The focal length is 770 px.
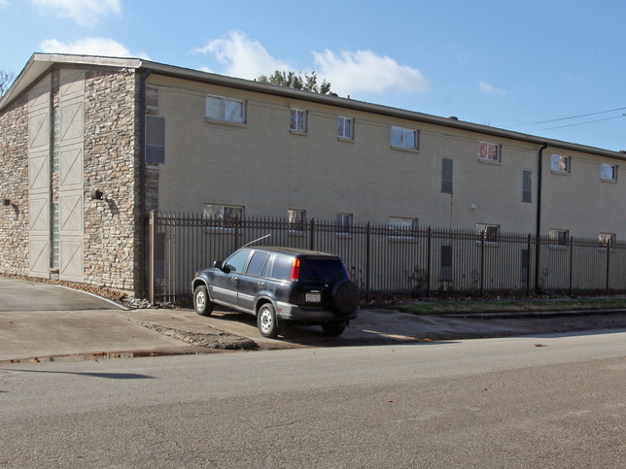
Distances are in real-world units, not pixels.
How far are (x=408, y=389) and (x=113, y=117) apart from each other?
13152mm

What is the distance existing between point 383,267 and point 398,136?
14.8 feet

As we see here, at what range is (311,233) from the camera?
19083 mm

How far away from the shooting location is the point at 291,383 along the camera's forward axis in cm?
875

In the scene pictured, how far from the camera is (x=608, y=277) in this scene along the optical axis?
90.6ft

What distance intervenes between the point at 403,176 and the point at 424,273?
344 centimetres

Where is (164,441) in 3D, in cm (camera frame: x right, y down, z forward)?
(-113, 157, 596)

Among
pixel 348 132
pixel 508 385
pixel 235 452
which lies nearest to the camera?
pixel 235 452

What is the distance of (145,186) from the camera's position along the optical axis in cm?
1825

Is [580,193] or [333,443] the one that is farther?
[580,193]

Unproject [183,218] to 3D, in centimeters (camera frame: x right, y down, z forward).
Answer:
(-301, -37, 1789)

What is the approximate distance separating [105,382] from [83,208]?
498 inches

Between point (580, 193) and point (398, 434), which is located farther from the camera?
point (580, 193)

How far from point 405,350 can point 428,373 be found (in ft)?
9.71

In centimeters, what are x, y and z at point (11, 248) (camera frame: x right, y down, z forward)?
(-979, 43, 2507)

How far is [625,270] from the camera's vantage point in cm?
3042

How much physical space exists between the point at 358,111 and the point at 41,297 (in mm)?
10591

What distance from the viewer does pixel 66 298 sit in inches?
689

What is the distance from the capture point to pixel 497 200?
27.4 m

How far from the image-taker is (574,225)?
99.6 feet

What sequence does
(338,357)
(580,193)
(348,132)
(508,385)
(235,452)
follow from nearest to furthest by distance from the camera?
(235,452), (508,385), (338,357), (348,132), (580,193)

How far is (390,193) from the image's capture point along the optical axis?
78.8ft

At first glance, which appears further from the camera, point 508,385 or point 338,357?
point 338,357
